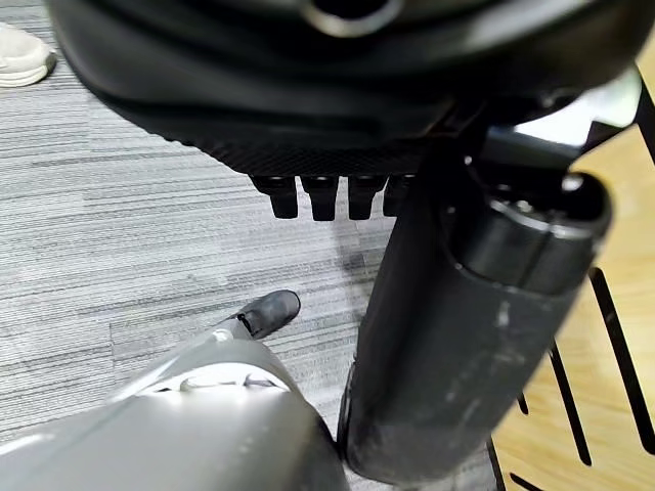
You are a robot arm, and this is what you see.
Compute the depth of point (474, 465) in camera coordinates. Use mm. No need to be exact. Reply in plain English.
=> Around 617 mm.
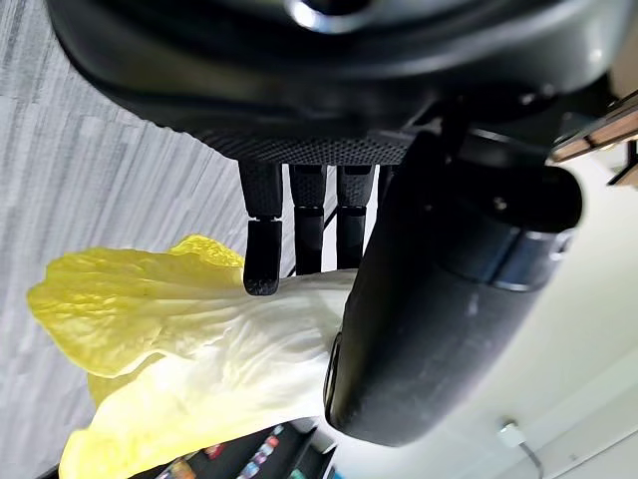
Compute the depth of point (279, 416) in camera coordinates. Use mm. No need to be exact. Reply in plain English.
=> Around 146 mm.
